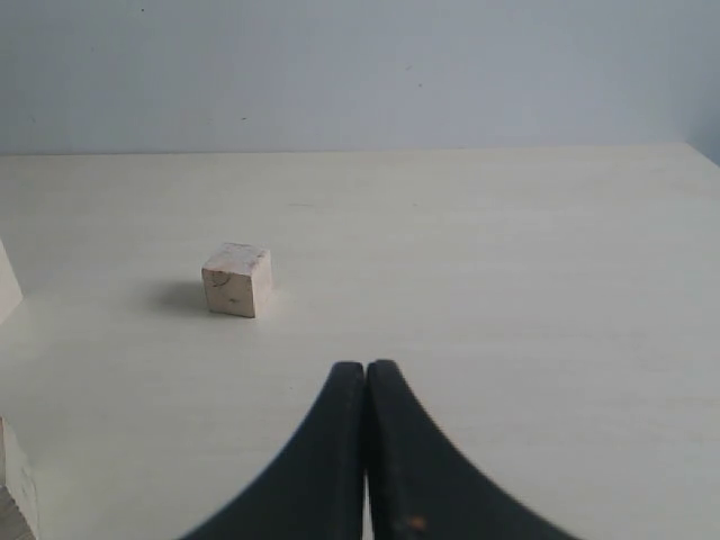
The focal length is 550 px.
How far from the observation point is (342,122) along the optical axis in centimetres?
65.1

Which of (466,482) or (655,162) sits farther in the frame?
(655,162)

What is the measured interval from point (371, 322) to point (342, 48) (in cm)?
33.5

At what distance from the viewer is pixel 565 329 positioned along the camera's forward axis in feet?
1.320

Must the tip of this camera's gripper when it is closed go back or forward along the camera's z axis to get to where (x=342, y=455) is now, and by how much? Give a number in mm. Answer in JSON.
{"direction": "back", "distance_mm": 40}

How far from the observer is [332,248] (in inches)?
19.52

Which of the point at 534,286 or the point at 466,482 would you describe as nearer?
the point at 466,482

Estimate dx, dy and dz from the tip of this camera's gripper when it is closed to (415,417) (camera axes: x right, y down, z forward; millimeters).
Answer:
(8, -7, -29)

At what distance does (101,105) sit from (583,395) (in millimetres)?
574

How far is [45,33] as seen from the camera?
0.584m

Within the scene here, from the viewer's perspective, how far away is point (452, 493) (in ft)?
0.230

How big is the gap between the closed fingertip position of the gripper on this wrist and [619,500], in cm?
23.7

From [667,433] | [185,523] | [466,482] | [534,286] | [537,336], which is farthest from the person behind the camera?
[534,286]

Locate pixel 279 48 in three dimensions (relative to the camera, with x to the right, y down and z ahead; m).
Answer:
(-0.085, -0.219, 0.601)

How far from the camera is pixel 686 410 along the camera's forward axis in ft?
1.114

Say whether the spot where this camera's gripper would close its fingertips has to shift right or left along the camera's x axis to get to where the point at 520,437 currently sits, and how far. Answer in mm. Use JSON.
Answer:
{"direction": "right", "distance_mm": 93}

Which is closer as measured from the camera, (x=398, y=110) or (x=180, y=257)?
(x=180, y=257)

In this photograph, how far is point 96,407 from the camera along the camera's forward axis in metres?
0.346

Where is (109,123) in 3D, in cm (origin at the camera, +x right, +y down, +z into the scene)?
(-28.6, -14.9, 64.4)

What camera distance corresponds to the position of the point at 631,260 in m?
0.475

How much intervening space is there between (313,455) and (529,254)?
43.2cm

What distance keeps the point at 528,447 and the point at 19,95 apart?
2.066 ft

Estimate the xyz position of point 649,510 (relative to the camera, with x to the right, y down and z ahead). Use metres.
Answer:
(0.149, 0.132, 0.286)

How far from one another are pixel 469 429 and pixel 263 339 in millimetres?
155

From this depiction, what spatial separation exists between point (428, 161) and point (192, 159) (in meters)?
0.276

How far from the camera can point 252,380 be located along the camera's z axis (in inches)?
14.28

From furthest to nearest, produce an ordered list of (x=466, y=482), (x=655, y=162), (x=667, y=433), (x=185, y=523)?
(x=655, y=162) > (x=667, y=433) > (x=185, y=523) > (x=466, y=482)
